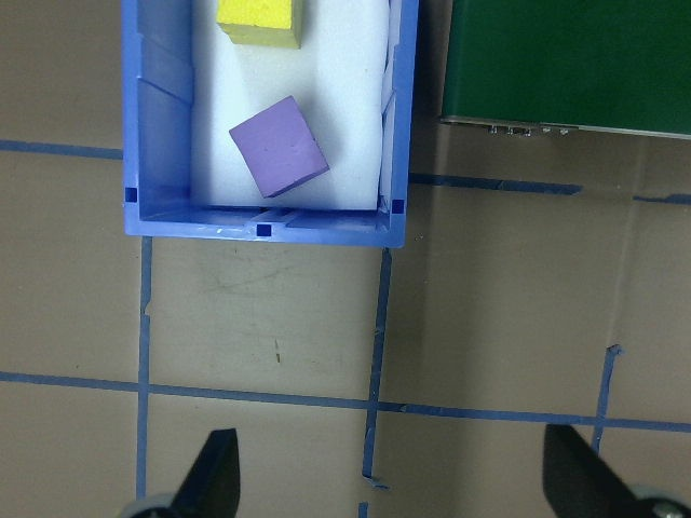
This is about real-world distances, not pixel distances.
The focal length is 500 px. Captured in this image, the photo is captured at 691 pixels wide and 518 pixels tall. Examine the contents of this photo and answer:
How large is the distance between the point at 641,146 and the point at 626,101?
0.300ft

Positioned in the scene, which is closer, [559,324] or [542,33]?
[542,33]

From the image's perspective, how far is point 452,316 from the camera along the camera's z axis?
506mm

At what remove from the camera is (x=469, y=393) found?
1.703 ft

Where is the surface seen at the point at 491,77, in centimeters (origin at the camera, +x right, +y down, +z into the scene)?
(11.5, -14.8, 40.5)

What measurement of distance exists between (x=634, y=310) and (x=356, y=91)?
1.148ft

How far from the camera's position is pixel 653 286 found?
1.637 ft

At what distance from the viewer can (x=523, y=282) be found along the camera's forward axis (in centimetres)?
50.0

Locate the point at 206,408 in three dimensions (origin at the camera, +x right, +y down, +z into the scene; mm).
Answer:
(-151, 157, 526)

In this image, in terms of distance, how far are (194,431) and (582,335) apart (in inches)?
16.34

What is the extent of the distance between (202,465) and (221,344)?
0.408m

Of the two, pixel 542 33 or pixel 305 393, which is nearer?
pixel 542 33

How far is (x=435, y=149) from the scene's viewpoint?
0.481m

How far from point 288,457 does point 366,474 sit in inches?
3.35

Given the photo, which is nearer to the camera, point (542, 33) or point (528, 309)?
point (542, 33)

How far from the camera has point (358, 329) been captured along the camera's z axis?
510mm

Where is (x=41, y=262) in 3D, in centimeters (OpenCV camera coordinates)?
(-31.1, 0.3, 50.4)

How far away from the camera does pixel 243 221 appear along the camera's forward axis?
384mm

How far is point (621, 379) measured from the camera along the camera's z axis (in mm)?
514

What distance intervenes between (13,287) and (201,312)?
0.193 metres

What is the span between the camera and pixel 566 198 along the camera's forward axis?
0.487m
